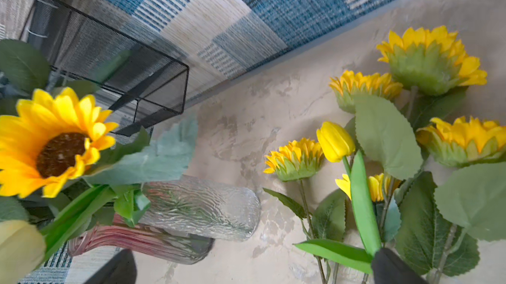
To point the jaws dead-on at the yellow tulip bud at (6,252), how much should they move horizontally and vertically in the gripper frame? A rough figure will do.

You'd move 14 cm left and 4 cm down.

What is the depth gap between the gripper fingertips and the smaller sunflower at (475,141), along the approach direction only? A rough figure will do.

Looks like 12 cm.

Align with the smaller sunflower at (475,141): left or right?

Right, no doubt.

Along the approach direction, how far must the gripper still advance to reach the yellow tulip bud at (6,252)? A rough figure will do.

It's 3 cm.

